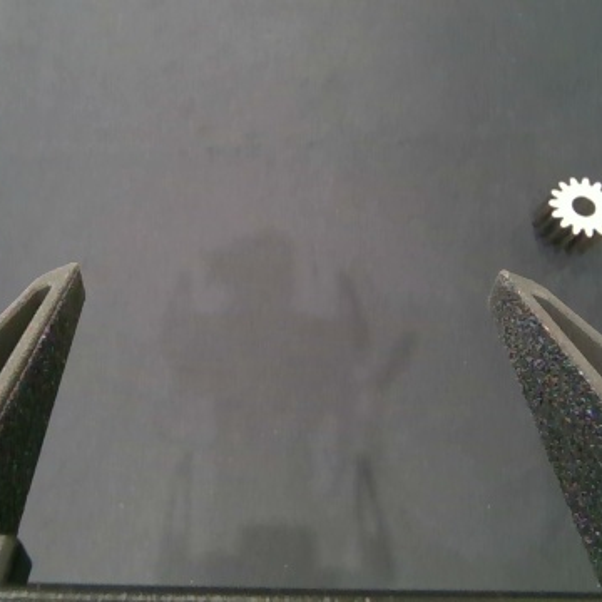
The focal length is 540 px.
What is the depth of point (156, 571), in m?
0.306
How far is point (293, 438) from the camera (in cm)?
32.7
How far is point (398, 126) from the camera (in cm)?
40.0
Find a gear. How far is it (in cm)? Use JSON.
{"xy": [574, 218], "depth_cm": 33.8}
